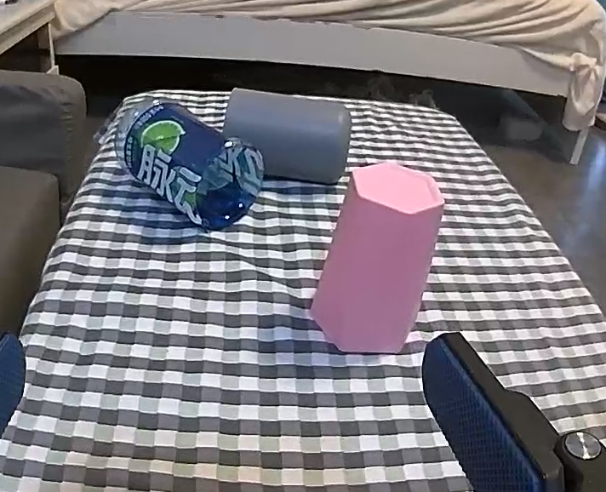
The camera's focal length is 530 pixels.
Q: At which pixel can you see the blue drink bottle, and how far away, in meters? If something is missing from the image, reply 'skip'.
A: [189, 163], 0.343 meters
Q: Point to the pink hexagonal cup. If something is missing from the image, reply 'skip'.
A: [376, 256]
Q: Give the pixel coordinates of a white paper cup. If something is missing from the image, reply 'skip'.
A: skip
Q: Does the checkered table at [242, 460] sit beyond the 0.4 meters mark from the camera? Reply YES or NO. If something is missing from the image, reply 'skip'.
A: NO
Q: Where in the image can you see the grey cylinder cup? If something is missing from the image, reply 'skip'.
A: [287, 133]
